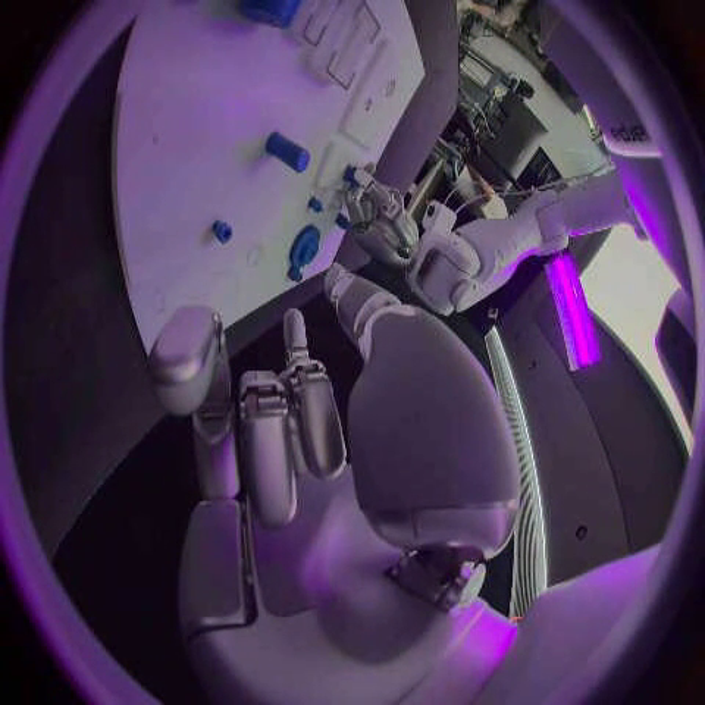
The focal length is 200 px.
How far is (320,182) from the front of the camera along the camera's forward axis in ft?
0.708

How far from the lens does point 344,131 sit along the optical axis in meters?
0.181

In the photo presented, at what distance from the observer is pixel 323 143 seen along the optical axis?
0.575ft

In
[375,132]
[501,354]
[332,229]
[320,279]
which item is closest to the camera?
[375,132]

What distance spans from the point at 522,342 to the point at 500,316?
631mm

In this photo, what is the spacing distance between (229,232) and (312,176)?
129mm

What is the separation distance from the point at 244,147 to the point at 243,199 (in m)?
0.039

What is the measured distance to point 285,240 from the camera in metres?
0.243

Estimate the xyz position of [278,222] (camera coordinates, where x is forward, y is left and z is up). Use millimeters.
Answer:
(206, 81, 123)

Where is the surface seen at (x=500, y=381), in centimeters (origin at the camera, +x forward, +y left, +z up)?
(188.4, -178.5, -27.1)

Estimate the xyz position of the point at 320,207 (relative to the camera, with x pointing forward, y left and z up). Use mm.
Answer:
(238, 35, 156)

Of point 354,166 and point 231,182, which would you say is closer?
point 231,182

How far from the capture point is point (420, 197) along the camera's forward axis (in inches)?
56.04

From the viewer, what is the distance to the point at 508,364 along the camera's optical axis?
1836mm

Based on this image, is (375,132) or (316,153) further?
(375,132)

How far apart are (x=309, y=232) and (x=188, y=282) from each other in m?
0.179

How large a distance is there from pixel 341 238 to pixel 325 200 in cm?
15.5

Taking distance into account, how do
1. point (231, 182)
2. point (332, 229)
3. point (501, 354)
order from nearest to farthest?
point (231, 182)
point (332, 229)
point (501, 354)

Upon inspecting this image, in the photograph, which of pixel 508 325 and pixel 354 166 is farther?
pixel 508 325

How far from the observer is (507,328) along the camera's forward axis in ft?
7.494

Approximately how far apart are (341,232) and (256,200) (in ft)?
0.864

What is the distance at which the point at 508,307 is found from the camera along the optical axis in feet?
7.566

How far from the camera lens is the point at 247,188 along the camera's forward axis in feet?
0.432
